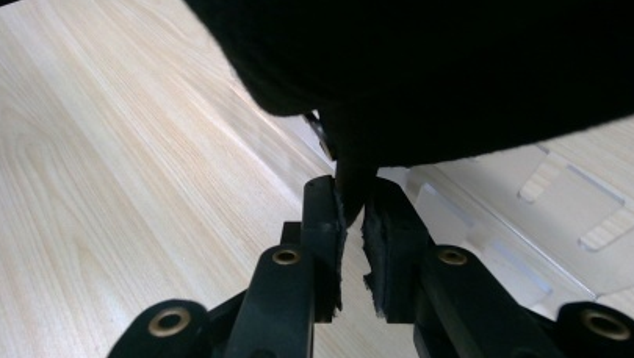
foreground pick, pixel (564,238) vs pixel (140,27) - Pixel (564,238)
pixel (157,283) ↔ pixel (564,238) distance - 24.0cm
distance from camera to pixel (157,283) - 20.1cm
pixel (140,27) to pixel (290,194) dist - 24.3cm
